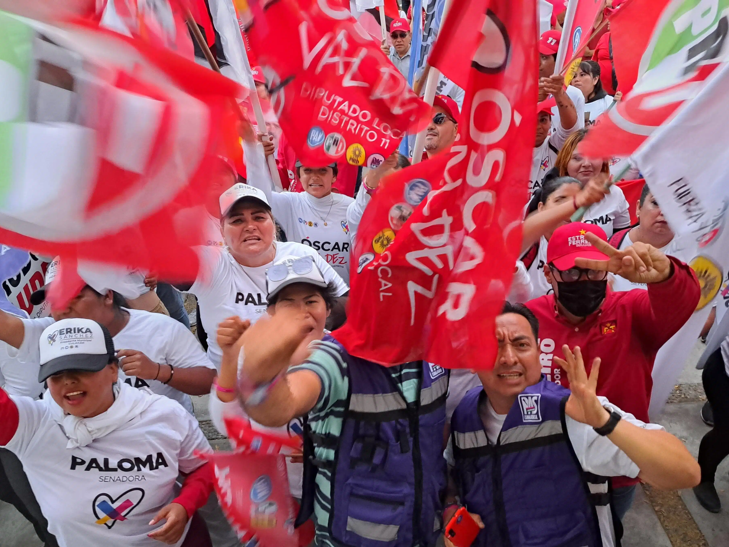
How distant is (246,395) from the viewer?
1.19 meters

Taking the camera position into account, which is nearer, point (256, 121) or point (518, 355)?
point (518, 355)

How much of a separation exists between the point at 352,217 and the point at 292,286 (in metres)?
1.34

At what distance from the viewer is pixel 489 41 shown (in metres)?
1.46

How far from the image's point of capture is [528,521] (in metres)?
1.62

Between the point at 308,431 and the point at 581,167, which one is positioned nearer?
the point at 308,431

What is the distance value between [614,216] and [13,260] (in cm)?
332

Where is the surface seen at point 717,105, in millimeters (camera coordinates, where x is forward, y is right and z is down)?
(1543, 1088, -517)

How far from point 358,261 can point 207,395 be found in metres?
2.81

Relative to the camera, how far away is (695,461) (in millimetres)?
1385

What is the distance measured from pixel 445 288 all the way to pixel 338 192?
2.73 metres

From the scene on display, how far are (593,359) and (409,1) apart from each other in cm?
965

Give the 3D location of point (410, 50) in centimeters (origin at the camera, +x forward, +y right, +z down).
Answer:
(431, 39, -188)

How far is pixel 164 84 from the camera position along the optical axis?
1125 millimetres

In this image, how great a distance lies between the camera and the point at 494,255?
150 cm

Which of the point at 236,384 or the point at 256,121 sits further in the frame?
the point at 256,121

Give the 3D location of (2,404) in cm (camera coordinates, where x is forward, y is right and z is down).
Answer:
(184, -126, 46)

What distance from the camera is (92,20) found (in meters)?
1.68

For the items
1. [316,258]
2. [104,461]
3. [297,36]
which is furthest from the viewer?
[316,258]

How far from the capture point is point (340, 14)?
2350 millimetres

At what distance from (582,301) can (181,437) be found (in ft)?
5.52

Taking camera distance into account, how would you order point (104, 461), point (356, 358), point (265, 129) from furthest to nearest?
1. point (265, 129)
2. point (104, 461)
3. point (356, 358)

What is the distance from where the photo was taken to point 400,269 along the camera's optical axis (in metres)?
1.52
